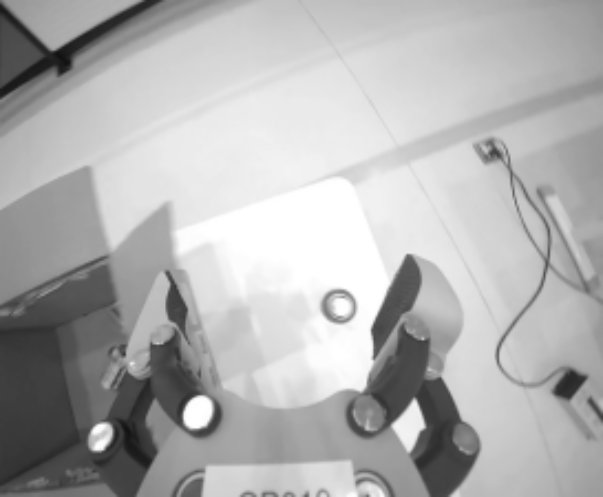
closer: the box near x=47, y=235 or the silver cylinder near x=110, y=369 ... The box.
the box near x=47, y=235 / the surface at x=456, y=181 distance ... 125 cm.
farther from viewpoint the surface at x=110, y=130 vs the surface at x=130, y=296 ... The surface at x=110, y=130.
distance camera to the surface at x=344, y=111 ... 109 cm.
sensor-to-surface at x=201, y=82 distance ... 124 cm.
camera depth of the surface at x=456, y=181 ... 95 cm.
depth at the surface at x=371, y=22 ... 119 cm.
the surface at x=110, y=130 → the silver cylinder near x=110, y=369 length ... 150 cm.
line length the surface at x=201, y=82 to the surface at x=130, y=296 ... 148 cm.
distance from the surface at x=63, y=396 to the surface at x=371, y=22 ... 196 cm.
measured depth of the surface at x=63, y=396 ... 37 cm.
